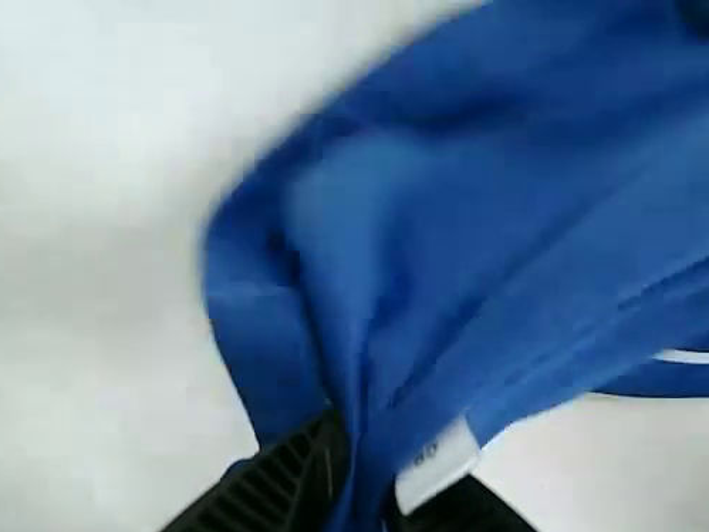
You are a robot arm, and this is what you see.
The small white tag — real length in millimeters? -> 18 millimetres
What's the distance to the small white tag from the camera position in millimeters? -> 108 millimetres
